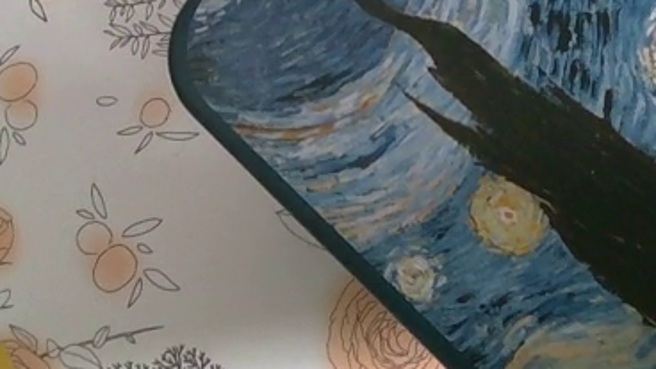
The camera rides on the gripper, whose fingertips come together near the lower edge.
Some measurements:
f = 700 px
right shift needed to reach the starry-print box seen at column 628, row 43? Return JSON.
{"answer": true}
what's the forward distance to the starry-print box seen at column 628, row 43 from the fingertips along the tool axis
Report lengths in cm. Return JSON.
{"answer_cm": 3}
